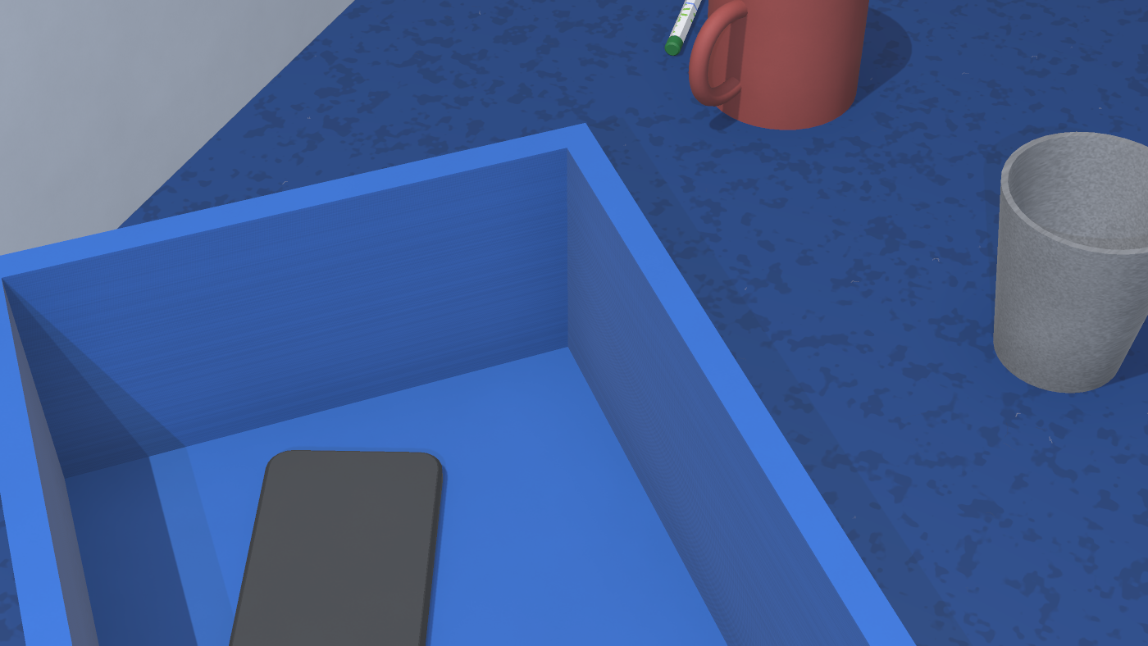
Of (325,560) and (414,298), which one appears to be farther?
(414,298)

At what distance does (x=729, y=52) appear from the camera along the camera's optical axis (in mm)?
902

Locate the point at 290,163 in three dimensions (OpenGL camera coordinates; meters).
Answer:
(-0.151, 0.085, -0.898)

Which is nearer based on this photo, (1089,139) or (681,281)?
(681,281)

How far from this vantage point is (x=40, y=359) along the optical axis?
0.69 metres

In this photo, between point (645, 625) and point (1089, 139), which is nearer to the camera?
point (645, 625)

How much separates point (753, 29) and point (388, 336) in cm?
27.3

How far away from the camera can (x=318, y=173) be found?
0.89m

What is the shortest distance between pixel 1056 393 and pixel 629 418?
0.669 feet

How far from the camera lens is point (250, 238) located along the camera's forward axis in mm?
683

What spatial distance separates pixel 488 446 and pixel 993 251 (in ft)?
0.93

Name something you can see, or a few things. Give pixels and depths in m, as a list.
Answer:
- cup (1063, 284): 0.720 m

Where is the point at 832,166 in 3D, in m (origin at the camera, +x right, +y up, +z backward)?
(0.137, 0.083, -0.895)

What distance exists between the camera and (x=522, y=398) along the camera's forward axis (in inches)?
30.21

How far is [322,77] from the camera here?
3.132ft

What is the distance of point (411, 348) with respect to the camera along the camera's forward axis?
756 mm

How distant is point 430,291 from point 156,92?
335 mm

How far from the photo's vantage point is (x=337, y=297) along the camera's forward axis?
2.363ft
